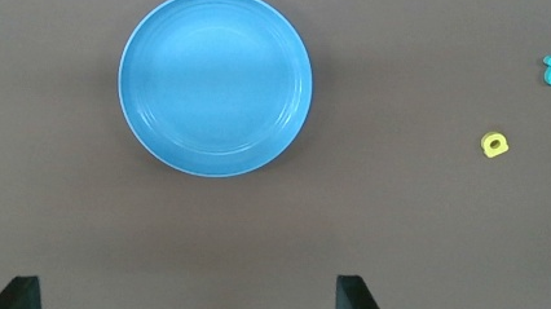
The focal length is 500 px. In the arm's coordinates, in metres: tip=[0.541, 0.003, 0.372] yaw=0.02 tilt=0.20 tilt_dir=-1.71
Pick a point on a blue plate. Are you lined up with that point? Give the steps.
Blue plate: at (215, 73)
Spot straight below the gripper: (222, 56)
Error right in the picture ~ -0.007 m
Error up in the picture ~ -0.018 m
Picture right, in the arm's axes = (cos(yaw), sin(yaw)) = (cos(0.02), sin(0.02)) = (1.000, 0.020)
Picture up, in the arm's axes = (-sin(yaw), cos(yaw)) = (-0.020, 1.000)
Move = error right * picture right + error up * picture up = -0.007 * (1.000, 0.020) + (-0.018) * (-0.020, 1.000) = (-0.007, -0.018) m
New position = tip + move = (0.541, 0.003) + (-0.007, -0.018) = (0.534, -0.015) m
Length of the move = sqrt((-0.007)**2 + (-0.018)**2) = 0.019 m
Lined up (within 0.02 m)? 0.019 < 0.02, so yes
